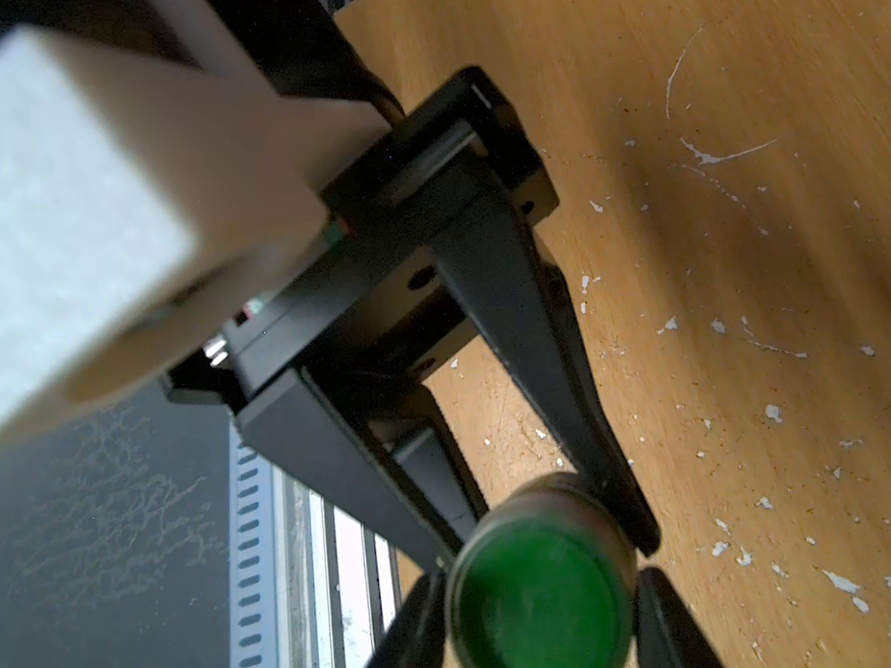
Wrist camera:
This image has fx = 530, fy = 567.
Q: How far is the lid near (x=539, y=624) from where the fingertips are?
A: 8 mm in a straight line.
